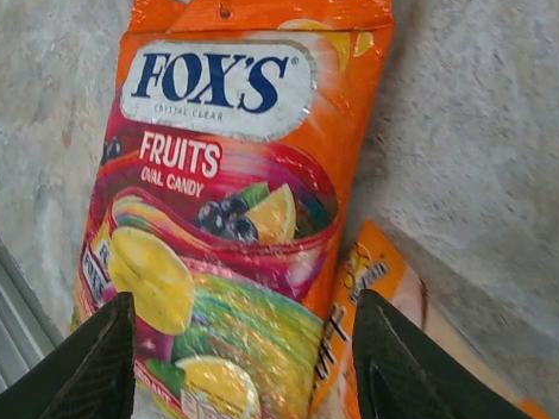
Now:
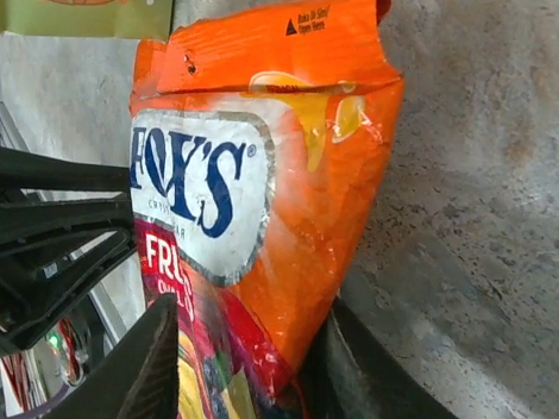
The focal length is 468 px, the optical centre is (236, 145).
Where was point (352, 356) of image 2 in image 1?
on the gripper
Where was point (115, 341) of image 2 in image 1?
[3, 293]
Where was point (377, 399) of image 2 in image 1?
on the gripper
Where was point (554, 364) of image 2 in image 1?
[406, 172]
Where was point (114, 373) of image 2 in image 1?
on the gripper
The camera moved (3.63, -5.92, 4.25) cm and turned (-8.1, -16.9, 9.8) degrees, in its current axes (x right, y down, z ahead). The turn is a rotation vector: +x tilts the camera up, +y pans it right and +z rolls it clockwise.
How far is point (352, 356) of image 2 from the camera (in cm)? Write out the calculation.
In image 1: it moves with the camera, so can't triangulate
Estimated depth ≈ 6.6 cm
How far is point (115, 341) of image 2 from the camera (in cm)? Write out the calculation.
In image 1: (3, 293)
Lens distortion: small
With the camera's turn undone = (3, 293) rotated by (8.1, 16.9, -9.8) degrees = (181, 235)
Disparity in y = 235 - 341 = -106 px
Pixels from centre = 235 - 145 = 90 px
Depth = (focal length * move down - pixels from centre * move ahead) / disparity = (468 * (-5.92) - 90 * 4.25) / (-106) = (-2770.56 - 382.5) / (-106) = -3153.06 / (-106) = 29.7 cm
